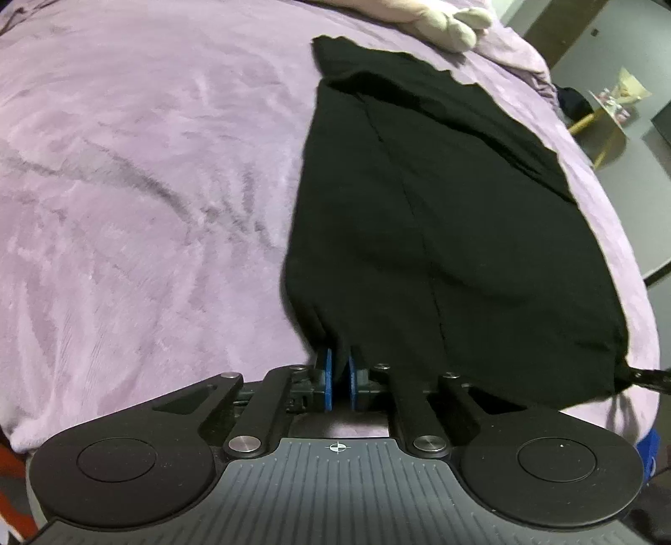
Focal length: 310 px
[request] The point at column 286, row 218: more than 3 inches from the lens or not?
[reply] Yes.
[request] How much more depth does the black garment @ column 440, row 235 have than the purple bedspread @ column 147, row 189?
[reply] 2.3 inches.
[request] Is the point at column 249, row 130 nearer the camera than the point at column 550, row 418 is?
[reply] No.
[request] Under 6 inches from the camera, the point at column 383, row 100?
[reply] No.
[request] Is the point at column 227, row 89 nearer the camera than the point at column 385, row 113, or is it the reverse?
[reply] The point at column 227, row 89.
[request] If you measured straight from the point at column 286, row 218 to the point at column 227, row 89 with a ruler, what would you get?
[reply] 6.2 inches.
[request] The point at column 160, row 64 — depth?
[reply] 8.9 inches.
